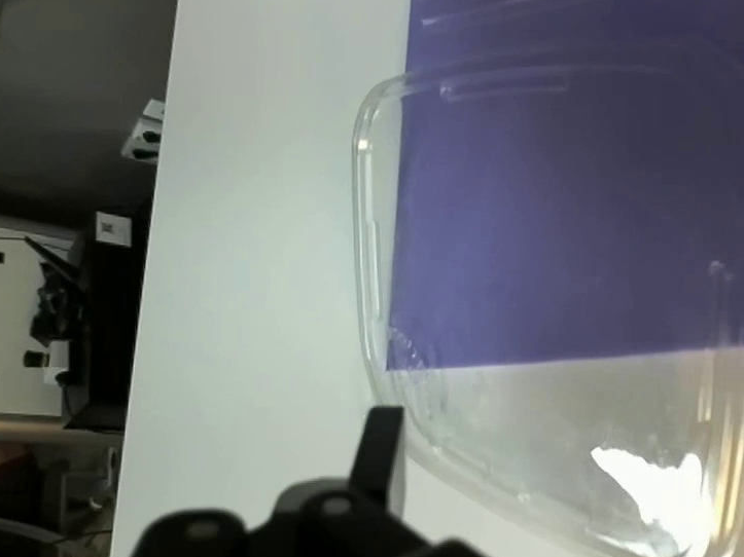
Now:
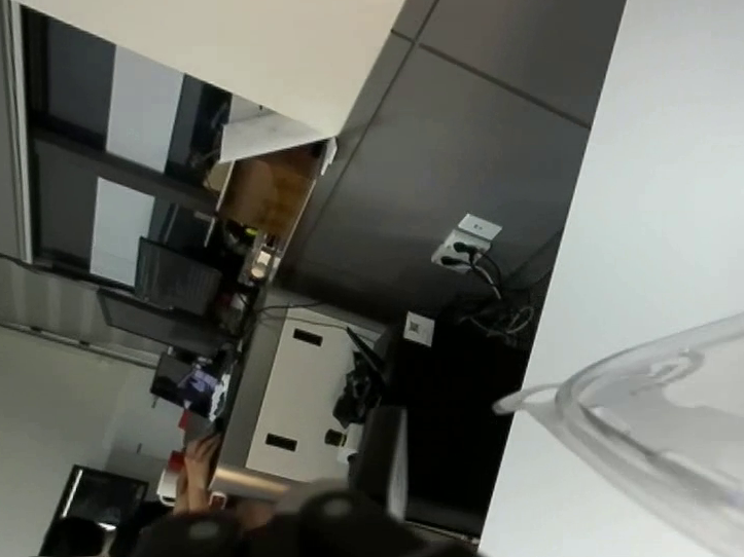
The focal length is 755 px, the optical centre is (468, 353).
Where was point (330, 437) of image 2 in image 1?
[30, 359]
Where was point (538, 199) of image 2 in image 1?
hidden
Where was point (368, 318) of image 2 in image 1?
[53, 224]
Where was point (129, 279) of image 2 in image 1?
out of view
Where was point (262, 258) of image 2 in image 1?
out of view
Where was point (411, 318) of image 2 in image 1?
[101, 218]
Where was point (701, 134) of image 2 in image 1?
out of view
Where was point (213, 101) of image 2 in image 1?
out of view
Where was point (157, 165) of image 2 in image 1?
out of view
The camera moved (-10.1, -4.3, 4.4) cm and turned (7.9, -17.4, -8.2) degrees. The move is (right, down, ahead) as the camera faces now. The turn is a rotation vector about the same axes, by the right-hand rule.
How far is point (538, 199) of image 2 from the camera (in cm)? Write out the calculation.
In image 1: hidden, so can't triangulate
Depth by eye ≈ 196.8 cm
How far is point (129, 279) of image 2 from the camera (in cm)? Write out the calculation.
In image 1: out of view, so can't triangulate
Depth by eye ≈ 327.4 cm
